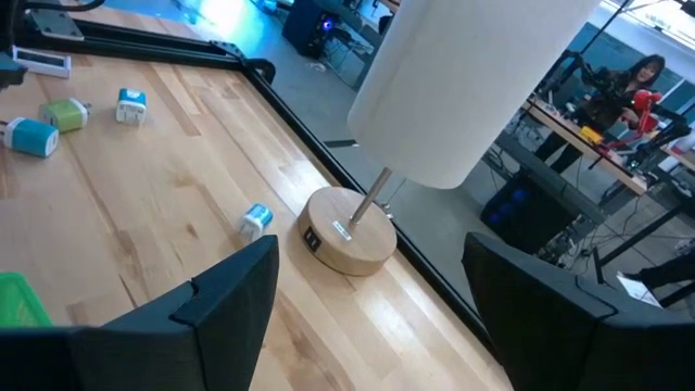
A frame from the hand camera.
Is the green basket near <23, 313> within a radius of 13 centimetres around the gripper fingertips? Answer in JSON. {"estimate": false}
